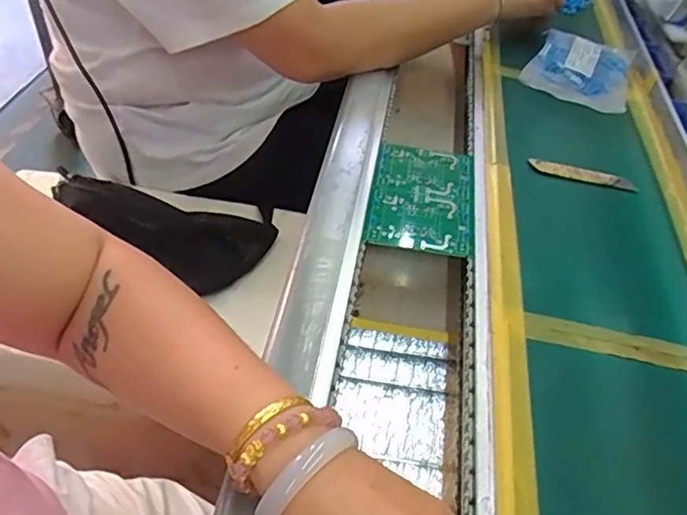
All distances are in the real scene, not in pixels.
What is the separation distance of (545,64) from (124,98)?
527 mm

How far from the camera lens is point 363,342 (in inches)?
20.98

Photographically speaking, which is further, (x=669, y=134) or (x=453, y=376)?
(x=669, y=134)

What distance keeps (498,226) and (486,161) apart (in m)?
0.10

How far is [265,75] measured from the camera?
80.0 centimetres

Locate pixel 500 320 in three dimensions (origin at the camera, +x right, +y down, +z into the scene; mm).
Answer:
(115, 46, 425)

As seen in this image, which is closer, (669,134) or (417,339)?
(417,339)

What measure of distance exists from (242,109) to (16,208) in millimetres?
515

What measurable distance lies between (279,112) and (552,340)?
1.780ft

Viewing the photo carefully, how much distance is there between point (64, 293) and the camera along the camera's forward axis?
13.87 inches

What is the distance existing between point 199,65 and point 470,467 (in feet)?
2.05

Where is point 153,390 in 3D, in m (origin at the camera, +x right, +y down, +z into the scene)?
(-0.105, 0.074, 0.336)

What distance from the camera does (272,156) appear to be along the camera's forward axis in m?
0.85

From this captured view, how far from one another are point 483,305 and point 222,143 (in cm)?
48.4

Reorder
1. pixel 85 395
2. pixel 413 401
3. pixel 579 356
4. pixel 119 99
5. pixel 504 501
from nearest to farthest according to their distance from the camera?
pixel 504 501 → pixel 579 356 → pixel 413 401 → pixel 85 395 → pixel 119 99

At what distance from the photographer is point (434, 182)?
0.55 m

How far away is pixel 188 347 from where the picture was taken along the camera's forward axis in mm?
332

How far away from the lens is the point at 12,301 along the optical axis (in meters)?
0.34

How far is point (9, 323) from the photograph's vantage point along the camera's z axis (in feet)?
1.16

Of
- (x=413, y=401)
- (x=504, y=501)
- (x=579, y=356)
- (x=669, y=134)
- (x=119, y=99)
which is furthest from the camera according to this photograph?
(x=119, y=99)

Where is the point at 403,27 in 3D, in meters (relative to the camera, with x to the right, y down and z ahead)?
(0.070, -0.271, 0.685)

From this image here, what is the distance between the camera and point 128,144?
0.80 m

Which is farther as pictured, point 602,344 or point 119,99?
point 119,99
